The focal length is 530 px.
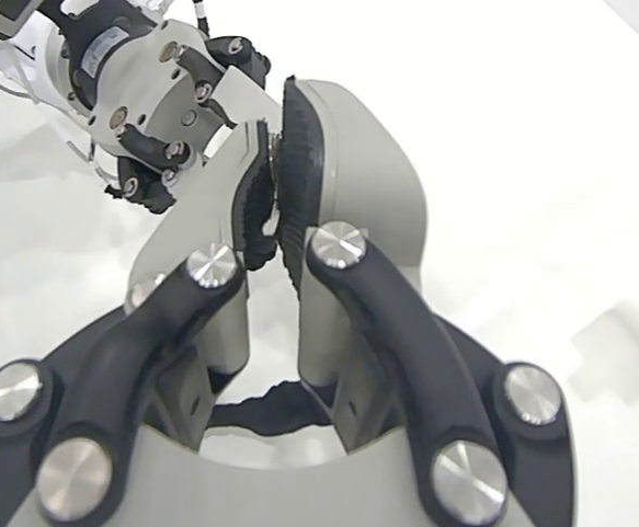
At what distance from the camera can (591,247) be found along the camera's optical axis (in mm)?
320

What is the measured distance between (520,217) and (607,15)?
0.691 feet

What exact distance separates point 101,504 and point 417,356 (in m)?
0.042

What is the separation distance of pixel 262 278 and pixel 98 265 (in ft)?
0.401

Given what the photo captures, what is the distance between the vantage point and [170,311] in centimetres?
8.6

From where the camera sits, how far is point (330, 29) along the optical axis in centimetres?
43.1

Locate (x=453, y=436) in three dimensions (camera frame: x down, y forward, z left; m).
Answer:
(0.020, 0.071, -0.016)

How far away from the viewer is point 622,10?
1163 mm

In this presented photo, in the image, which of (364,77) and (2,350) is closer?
(2,350)

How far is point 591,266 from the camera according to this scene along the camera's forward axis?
316mm

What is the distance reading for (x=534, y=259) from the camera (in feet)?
1.162

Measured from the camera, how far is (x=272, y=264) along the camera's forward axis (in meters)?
0.376

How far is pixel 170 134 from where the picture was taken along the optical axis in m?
0.225

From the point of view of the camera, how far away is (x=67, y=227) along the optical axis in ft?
1.310

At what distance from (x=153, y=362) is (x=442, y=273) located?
0.291 m

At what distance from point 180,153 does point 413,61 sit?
25.7 cm

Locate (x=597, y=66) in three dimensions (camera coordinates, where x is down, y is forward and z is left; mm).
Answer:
(-151, 397, -220)

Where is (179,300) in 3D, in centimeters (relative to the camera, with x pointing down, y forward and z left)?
(0.6, 8.8, 2.3)
